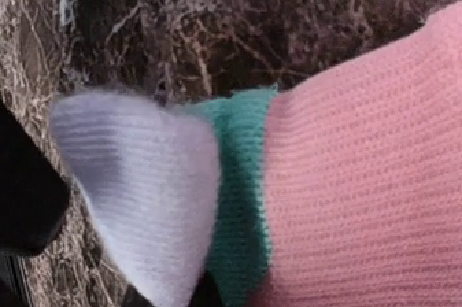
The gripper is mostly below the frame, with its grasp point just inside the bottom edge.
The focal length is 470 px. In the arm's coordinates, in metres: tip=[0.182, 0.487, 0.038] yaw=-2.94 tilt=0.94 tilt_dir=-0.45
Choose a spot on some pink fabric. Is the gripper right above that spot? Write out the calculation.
Pink fabric: at (443, 170)
Going straight down, the gripper lands at: (259, 264)
Gap right in the picture ≈ 0.041 m
Gap up in the picture ≈ 0.027 m
Picture right, in the arm's axes = (cos(yaw), sin(yaw)) = (cos(-2.94), sin(-2.94)) = (-0.980, -0.200)
Picture up, in the arm's axes = (-sin(yaw), cos(yaw)) = (0.200, -0.980)
Move = gap right * picture right + gap up * picture up = 0.041 * (-0.980, -0.200) + 0.027 * (0.200, -0.980) = (-0.035, -0.035) m
Target = tip + move = (0.182, 0.487) + (-0.035, -0.035) = (0.147, 0.452) m
Length of the move = sqrt((-0.035)^2 + (-0.035)^2) = 0.049 m
Lined up (within 0.02 m)? 0.049 >= 0.02, so no
